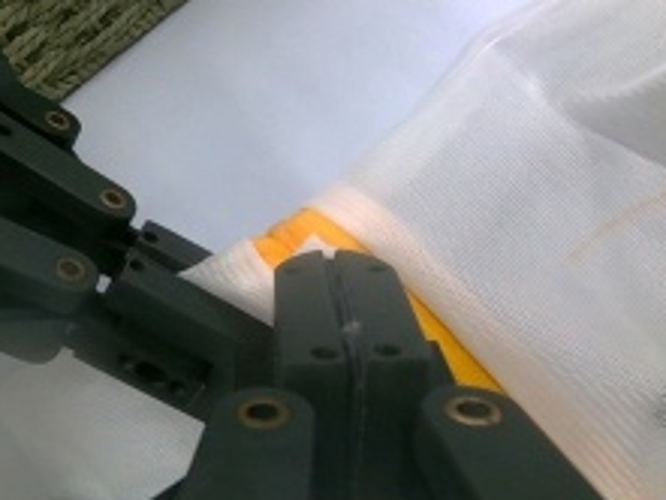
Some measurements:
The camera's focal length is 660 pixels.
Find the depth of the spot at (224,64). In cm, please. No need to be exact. 22
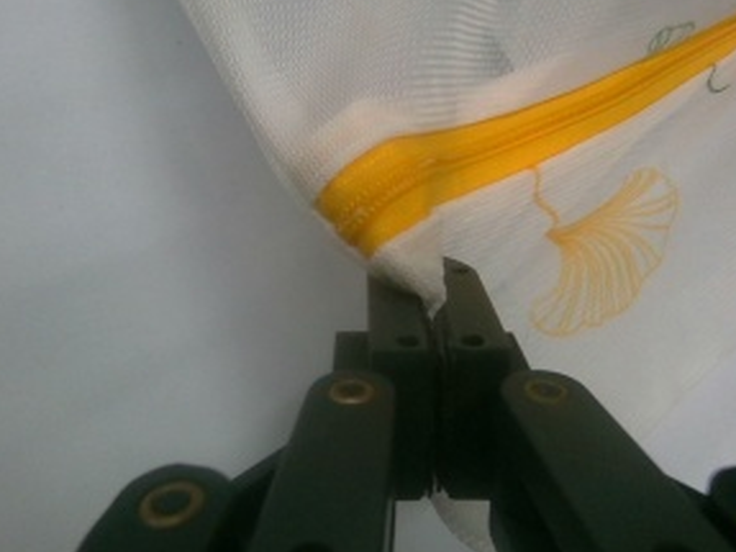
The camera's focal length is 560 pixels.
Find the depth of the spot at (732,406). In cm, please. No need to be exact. 18
